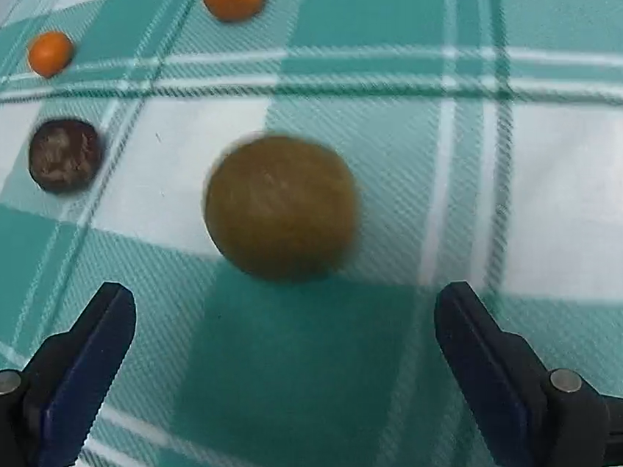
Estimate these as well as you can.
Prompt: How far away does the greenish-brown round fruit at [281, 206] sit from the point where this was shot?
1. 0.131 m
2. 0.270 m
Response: 1.

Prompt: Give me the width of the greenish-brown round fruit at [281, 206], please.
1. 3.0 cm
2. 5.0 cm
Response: 2.

